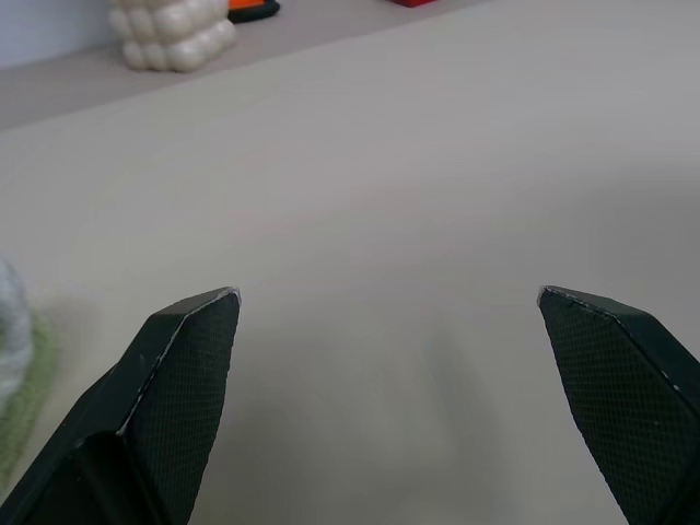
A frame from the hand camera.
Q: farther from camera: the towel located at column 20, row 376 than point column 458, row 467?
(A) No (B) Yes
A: B
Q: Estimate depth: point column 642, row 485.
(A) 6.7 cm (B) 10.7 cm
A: A
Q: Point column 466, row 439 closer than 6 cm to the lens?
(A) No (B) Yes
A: A
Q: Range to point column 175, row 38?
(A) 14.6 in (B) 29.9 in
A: A
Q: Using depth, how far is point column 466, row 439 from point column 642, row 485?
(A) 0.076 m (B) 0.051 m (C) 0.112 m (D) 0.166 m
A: B
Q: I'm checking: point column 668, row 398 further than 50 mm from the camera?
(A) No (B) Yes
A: B
